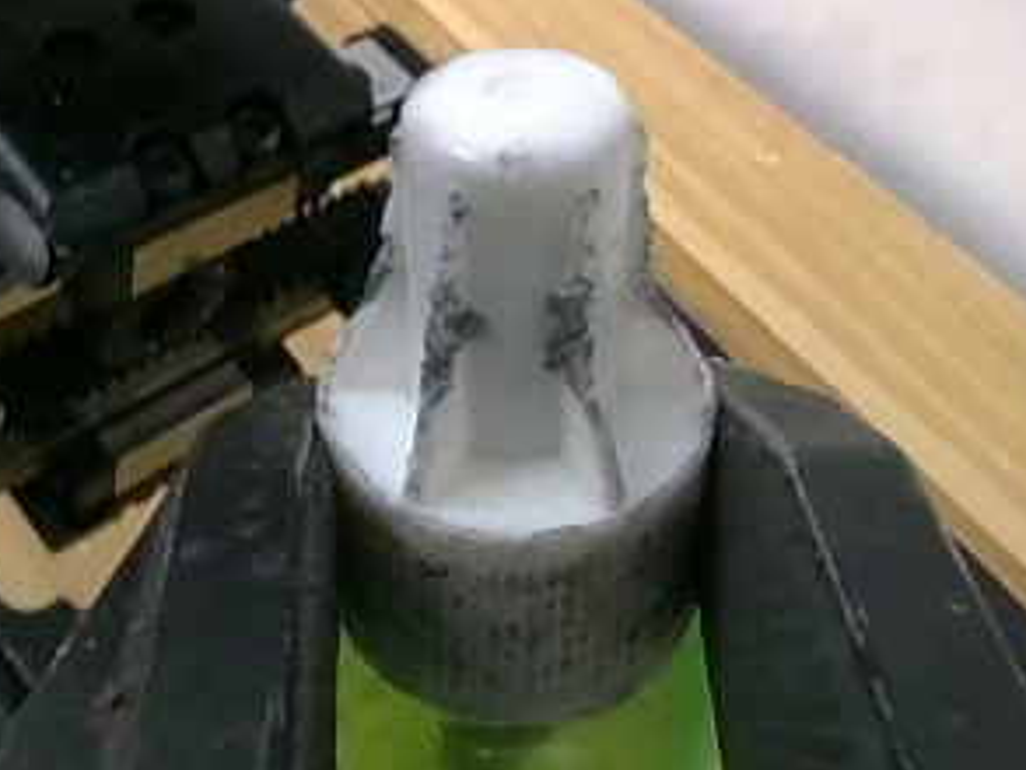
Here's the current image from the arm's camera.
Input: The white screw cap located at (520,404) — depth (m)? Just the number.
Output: 0.081
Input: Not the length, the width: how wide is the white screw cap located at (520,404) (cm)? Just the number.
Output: 2.4
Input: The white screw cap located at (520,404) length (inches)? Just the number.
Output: 1.7
